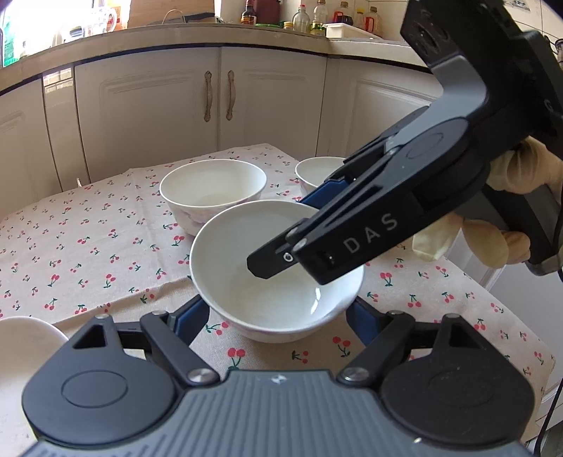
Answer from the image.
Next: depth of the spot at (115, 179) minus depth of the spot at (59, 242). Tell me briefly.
The spot at (115, 179) sits 13.0 cm further back.
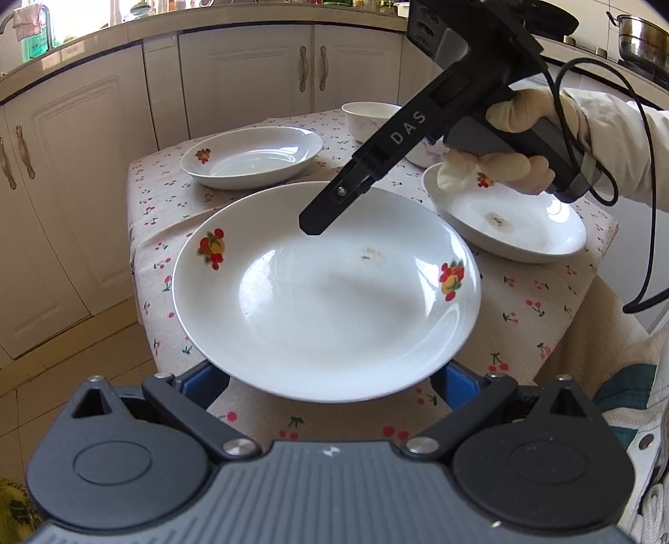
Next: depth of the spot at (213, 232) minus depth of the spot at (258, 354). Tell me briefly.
The spot at (213, 232) sits 4.7 cm further back.
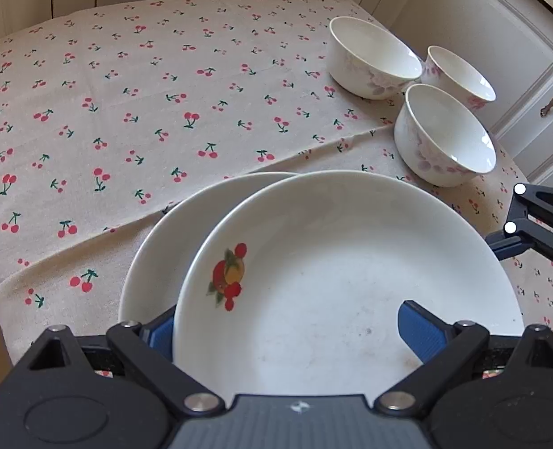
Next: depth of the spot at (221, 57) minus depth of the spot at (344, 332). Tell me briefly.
The spot at (221, 57) sits 13.6 cm further back.
